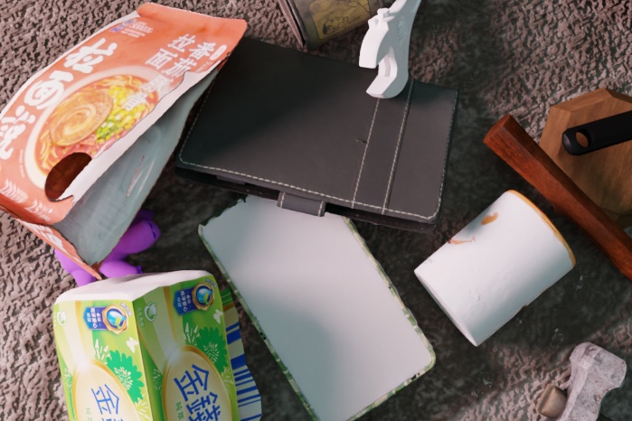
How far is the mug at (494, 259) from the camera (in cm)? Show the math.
Opposite edges: (442, 309), (550, 220)
True span ≈ 11.5 cm
Span in pixels = sqrt((550 - 442)^2 + (309 - 220)^2) = 140 px
Focal length ≈ 830 px
Distance from the camera = focal length * true span / span in pixels = 830 * 11.5 / 140 = 68.2 cm
